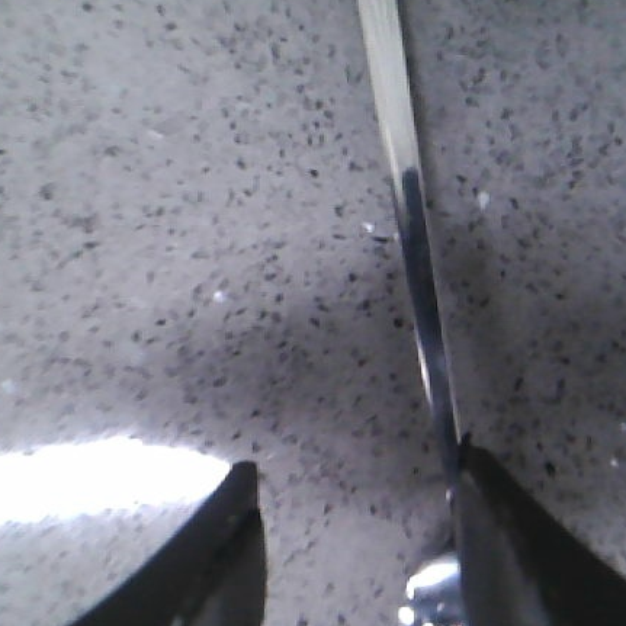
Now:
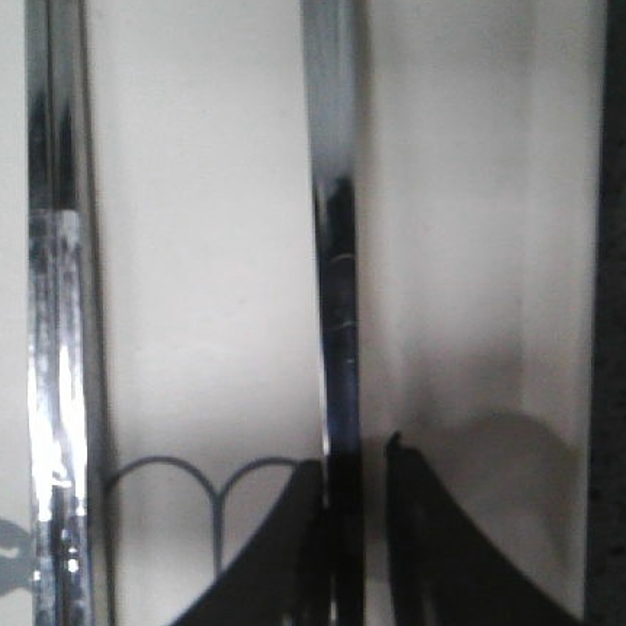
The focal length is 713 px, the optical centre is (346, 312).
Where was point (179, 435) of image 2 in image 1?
out of view
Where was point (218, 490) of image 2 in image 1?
out of view
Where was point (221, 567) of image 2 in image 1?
on the gripper
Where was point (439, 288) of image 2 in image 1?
out of view
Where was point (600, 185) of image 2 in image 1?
out of view
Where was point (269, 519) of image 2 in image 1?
on the gripper
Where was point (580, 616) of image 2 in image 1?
on the gripper
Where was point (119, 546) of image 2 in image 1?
out of view
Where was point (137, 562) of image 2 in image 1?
out of view
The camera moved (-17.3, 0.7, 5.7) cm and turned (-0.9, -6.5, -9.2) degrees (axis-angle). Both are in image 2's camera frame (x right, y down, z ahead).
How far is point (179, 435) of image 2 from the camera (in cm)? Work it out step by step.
Same point in image 1: out of view, so can't triangulate
Depth ~ 13.2 cm
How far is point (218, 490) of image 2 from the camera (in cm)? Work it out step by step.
Same point in image 1: out of view, so can't triangulate
Depth ~ 13.2 cm
